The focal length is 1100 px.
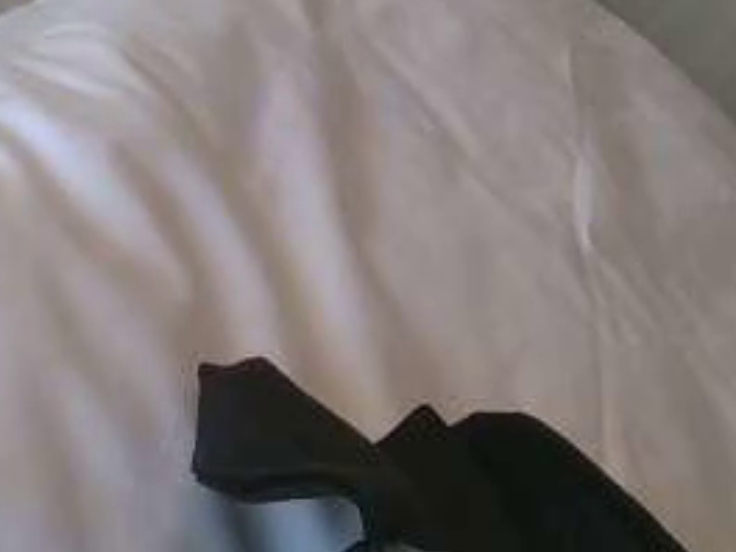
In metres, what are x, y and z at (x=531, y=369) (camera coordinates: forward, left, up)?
(0.504, -0.074, -0.043)

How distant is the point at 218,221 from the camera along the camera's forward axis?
425 millimetres

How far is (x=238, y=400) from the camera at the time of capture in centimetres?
31.8

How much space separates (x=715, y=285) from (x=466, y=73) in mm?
243

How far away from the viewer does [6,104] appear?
0.42 metres

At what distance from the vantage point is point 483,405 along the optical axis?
45.6 centimetres

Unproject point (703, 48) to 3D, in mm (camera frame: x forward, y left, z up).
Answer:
(3510, -1044, 707)

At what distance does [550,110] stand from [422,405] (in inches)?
19.74

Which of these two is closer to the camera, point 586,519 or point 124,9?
point 586,519

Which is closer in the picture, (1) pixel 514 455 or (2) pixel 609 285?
(1) pixel 514 455

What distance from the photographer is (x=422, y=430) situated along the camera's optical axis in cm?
38.6

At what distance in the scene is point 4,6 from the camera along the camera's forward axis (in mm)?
827

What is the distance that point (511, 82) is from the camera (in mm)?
851

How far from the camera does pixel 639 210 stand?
825mm

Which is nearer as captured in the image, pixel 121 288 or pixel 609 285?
pixel 121 288

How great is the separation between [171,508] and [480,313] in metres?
0.26

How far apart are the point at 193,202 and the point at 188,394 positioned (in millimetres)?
114

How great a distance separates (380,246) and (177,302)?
0.16 metres

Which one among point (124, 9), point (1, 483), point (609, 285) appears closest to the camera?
point (1, 483)

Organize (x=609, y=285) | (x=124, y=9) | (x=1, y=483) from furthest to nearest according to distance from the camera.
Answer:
(x=609, y=285)
(x=124, y=9)
(x=1, y=483)

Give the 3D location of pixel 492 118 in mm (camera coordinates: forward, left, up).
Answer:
(763, -84, 107)

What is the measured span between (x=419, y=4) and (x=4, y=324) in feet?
2.10

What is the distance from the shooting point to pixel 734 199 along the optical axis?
1072 millimetres
